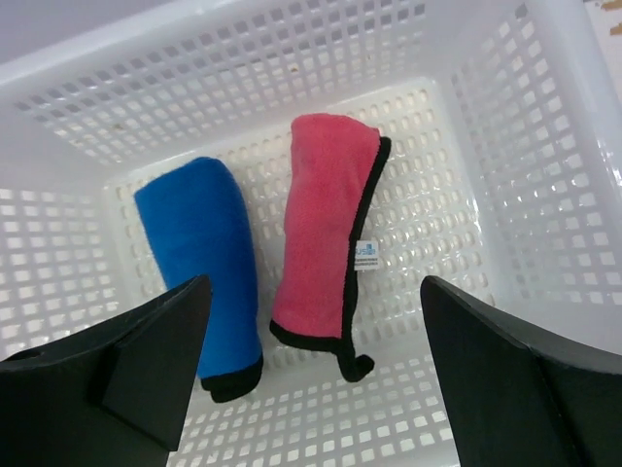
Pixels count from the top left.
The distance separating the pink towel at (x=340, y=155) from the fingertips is 4.4 inches.
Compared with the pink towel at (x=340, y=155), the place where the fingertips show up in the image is lower.
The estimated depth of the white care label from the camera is 11.1 inches.
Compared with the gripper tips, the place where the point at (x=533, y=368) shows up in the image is lower.
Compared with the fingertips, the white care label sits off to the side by 1.4 inches to the right.
